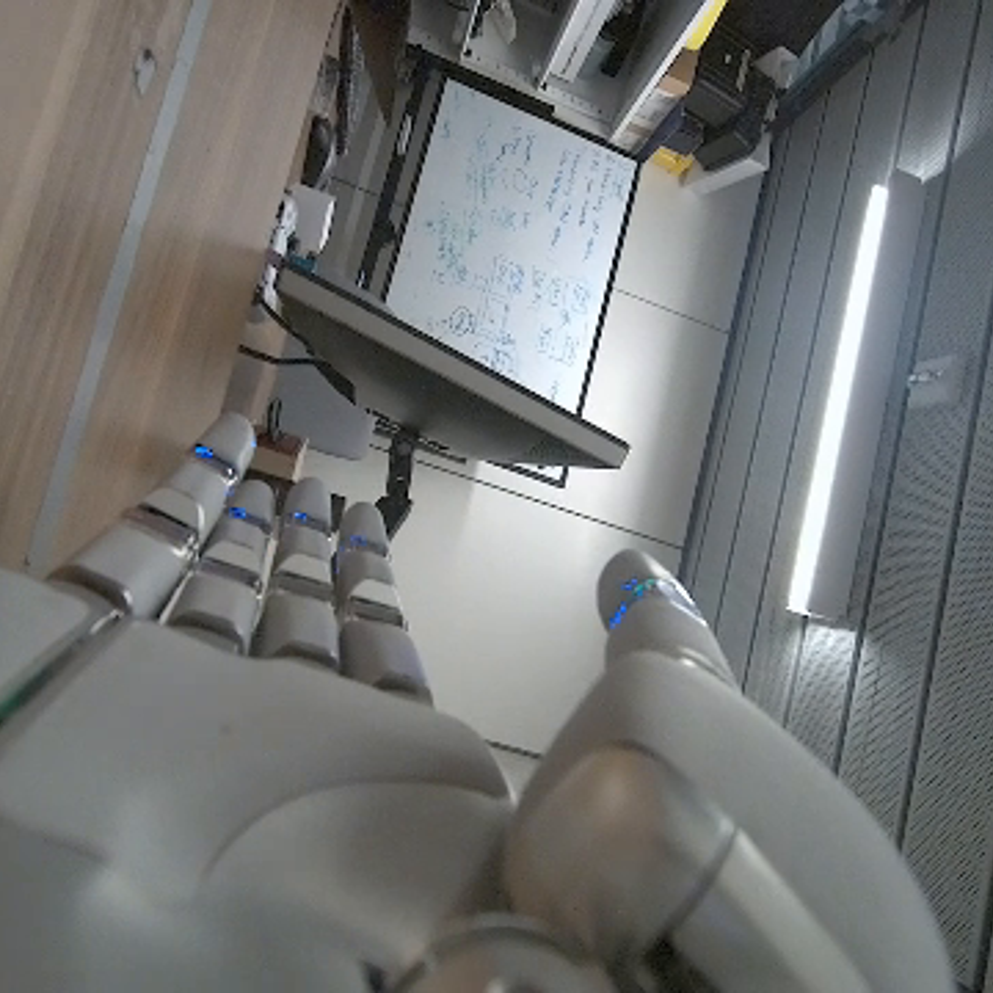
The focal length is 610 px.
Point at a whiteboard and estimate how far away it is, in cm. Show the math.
Pixel: (522, 188)
Edge pixels: (409, 217), (611, 272)
Size in the image = √((611 - 409)² + (272 - 217)²) = 209 px
Actual size ≈ 73.0 cm
Distance = focal length × actual size / size in the image = 610 × 73.0 / 209 = 213.1 cm
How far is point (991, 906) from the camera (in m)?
1.203
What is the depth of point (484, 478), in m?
2.324
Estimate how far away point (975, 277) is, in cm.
153.4
